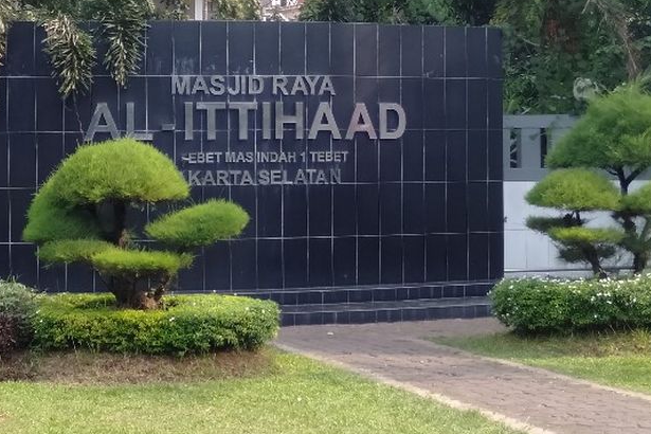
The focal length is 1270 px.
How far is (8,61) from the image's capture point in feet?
41.6

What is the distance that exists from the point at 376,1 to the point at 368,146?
18.9 ft

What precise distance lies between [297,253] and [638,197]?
363cm

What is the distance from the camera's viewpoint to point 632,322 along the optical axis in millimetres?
11300

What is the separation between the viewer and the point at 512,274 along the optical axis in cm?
1531

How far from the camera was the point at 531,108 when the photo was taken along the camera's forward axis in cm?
1943

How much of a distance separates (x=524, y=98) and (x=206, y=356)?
11282mm

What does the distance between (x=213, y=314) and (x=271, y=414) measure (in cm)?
161

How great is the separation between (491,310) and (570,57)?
7.12 meters

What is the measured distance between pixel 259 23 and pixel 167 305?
431 centimetres

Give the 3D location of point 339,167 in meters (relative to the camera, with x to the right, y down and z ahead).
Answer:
(0.14, -0.53, 13.67)

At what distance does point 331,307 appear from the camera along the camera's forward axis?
43.4ft

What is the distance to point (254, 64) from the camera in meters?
13.3

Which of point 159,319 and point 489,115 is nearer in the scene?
point 159,319

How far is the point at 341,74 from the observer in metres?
13.7

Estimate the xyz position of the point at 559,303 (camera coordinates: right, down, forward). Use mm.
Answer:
(2032, 752, 11300)

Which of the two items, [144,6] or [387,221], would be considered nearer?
[387,221]

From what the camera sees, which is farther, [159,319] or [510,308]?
[510,308]

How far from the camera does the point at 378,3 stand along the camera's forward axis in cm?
1912

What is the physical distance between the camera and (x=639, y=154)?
11.5m

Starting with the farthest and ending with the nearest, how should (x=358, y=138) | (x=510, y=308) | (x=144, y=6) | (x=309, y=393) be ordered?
(x=144, y=6) → (x=358, y=138) → (x=510, y=308) → (x=309, y=393)

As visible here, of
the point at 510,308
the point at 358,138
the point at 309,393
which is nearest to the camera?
the point at 309,393

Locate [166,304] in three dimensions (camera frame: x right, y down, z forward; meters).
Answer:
(-1.27, 0.70, 10.11)
